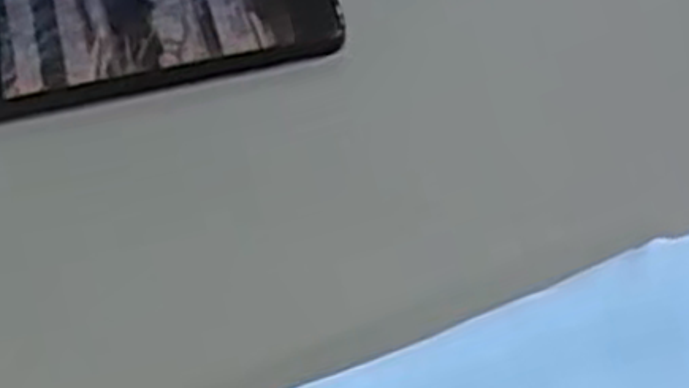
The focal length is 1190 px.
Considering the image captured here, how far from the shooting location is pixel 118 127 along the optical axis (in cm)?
47.9

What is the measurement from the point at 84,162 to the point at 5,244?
47 millimetres

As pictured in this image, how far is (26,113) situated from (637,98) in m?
0.29

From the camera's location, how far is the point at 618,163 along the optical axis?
0.57 meters

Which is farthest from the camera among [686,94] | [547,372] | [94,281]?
[686,94]

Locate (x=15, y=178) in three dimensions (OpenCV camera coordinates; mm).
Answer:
(-129, -6, 463)

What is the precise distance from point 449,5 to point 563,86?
0.229 feet

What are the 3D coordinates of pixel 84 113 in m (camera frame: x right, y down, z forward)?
(-0.106, -0.033, 0.483)

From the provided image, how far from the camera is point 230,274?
0.47 m

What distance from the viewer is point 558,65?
58.7cm

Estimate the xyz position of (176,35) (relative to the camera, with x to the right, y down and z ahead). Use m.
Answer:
(-0.072, -0.067, 0.504)

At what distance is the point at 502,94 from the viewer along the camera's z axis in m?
0.59

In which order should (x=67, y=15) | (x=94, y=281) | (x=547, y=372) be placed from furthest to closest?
1. (x=67, y=15)
2. (x=94, y=281)
3. (x=547, y=372)

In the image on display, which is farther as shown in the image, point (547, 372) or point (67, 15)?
point (67, 15)

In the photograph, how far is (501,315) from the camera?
0.38 meters

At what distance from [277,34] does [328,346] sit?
0.442ft

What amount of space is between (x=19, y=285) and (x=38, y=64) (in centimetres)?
10.9

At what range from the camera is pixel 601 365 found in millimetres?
376

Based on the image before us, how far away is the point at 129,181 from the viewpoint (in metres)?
0.47

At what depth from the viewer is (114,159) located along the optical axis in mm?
472

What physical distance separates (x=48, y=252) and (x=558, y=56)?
10.75 inches

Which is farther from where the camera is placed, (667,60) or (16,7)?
(667,60)

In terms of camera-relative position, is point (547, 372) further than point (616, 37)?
No
